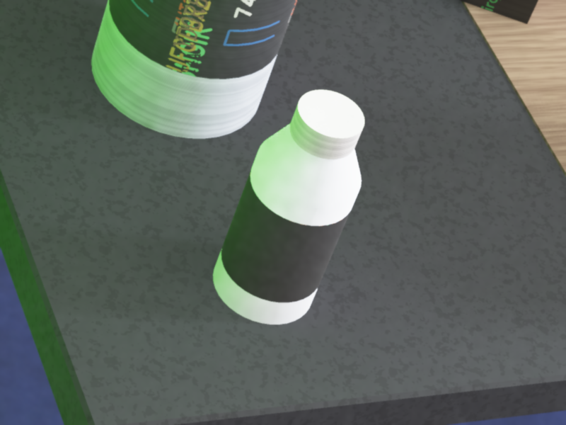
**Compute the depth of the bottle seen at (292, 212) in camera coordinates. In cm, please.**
95.0

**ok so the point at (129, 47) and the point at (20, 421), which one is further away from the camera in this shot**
point at (20, 421)

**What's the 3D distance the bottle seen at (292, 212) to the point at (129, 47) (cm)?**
15.0

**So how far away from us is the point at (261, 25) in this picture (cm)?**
103.3

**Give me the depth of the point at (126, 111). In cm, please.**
107.1

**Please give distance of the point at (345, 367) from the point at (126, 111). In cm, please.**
17.8

